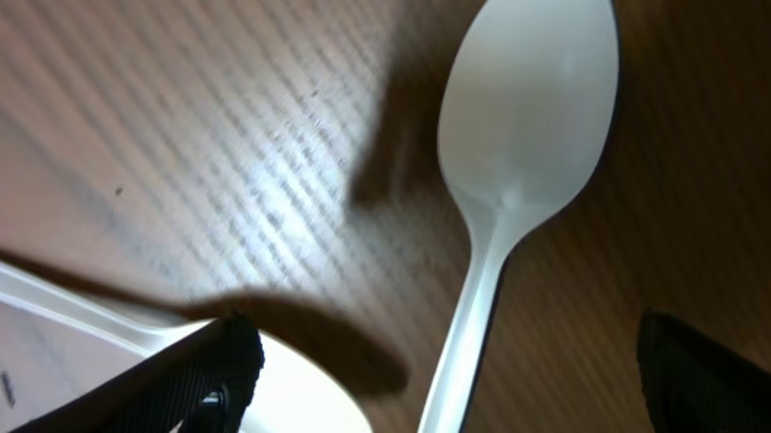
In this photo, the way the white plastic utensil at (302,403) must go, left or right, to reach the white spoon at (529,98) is right.
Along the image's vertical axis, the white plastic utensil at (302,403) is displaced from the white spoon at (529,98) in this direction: down.
